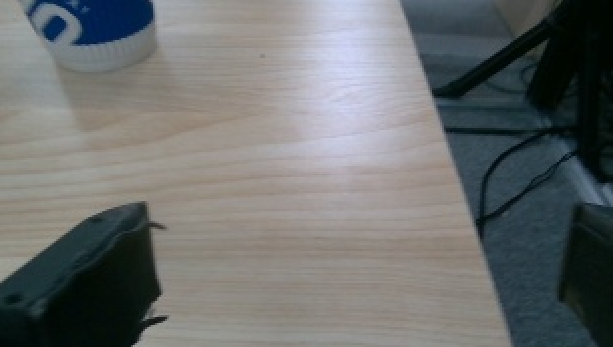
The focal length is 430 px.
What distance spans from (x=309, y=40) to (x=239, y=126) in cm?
9.3

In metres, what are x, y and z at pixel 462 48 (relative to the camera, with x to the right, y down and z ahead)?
(0.603, -0.478, 1.668)

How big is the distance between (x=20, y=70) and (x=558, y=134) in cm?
133.9

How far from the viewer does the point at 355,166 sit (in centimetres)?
18.4

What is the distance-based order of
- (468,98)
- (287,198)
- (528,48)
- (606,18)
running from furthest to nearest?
(468,98)
(528,48)
(606,18)
(287,198)

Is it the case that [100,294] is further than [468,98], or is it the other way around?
[468,98]

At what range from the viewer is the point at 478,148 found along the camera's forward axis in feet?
3.936

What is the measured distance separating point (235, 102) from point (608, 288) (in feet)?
0.581

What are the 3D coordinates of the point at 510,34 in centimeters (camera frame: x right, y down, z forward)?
(83.5, -56.5, 176.3)

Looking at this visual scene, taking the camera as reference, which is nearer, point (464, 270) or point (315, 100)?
point (464, 270)

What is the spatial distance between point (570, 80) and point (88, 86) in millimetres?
1384

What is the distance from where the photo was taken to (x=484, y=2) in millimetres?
2006

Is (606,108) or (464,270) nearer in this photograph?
(464,270)

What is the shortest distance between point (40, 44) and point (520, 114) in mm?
1329

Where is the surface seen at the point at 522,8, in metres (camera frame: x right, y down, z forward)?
(0.834, -0.633, 1.665)

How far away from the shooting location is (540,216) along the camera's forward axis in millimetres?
1016

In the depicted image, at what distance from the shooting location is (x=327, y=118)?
0.209m

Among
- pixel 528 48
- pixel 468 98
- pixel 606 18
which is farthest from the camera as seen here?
pixel 468 98

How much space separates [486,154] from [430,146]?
3.549 feet

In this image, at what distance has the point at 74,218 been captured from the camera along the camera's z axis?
161mm

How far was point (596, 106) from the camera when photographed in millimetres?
1124

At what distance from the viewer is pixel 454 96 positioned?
1368 millimetres

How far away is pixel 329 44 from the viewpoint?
264 millimetres
